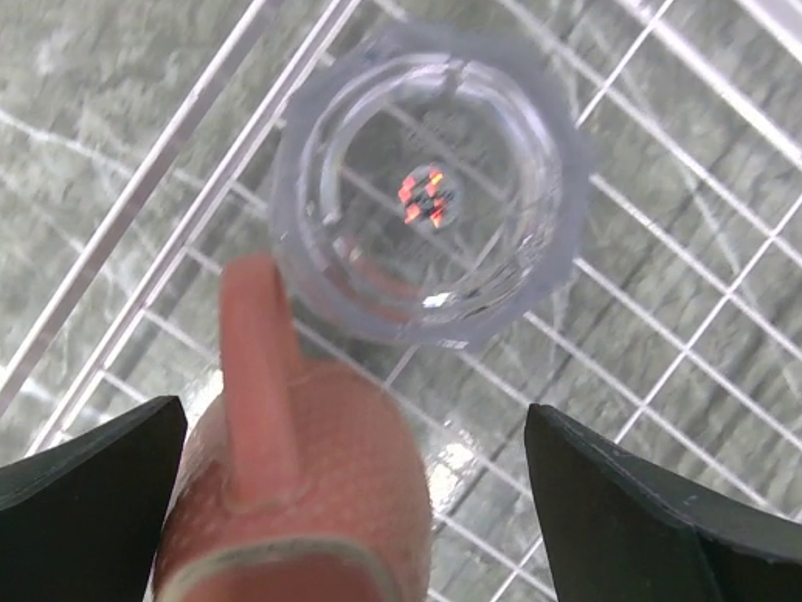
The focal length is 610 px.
Could you estimate how far the salmon mug at (295, 557) is from the fingertips of the gripper? Answer: 4.2 centimeters
